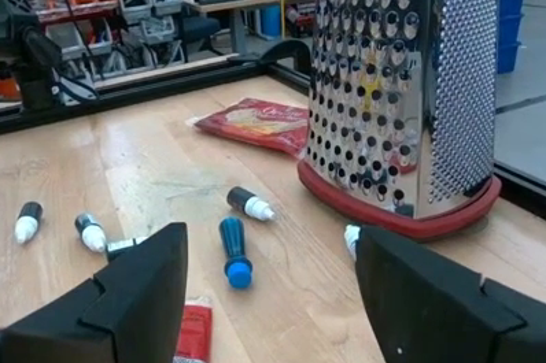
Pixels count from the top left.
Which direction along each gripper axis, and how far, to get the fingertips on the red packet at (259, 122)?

0.028 m right / 0.088 m down / 0.425 m forward.

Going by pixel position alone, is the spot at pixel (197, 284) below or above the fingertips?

Below.

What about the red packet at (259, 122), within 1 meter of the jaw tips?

Yes.

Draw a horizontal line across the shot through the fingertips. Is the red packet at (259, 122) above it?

Yes.

